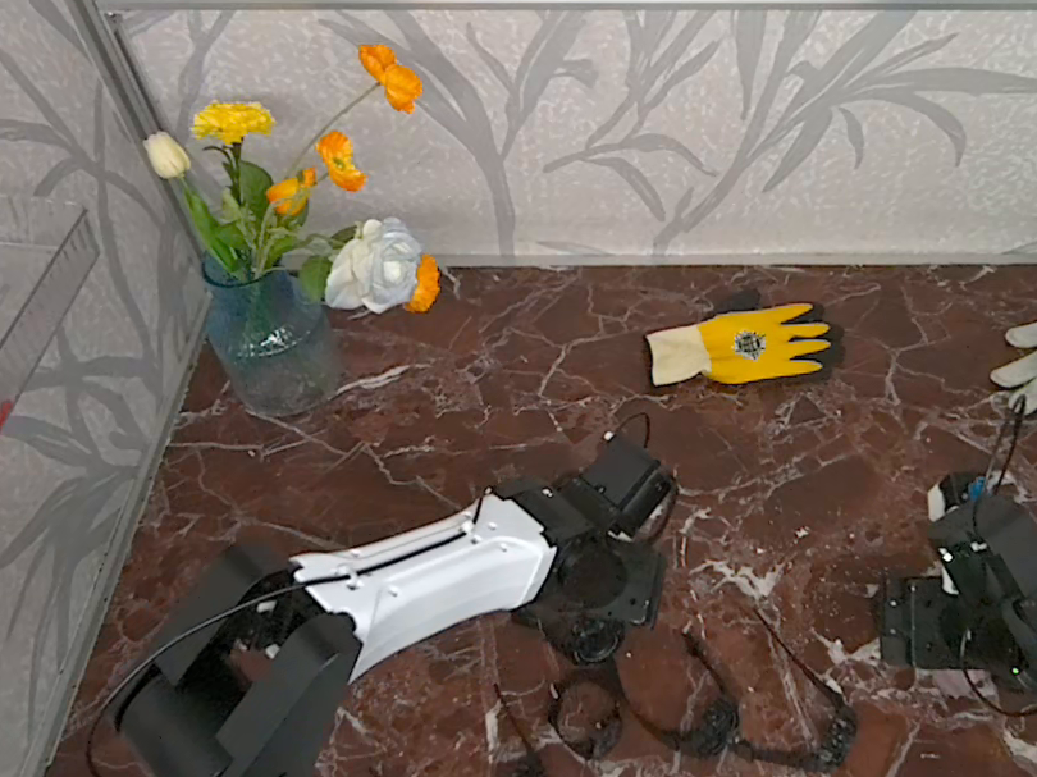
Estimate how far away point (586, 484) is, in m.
0.716
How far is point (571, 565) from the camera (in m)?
0.644
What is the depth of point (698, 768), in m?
0.834
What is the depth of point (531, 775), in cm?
78.8
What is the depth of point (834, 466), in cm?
104.4
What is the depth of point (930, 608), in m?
0.708
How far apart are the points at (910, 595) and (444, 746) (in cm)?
43.7
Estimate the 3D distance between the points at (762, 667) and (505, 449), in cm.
36.2
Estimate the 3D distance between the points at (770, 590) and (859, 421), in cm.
24.0
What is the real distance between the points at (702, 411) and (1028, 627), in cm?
54.3
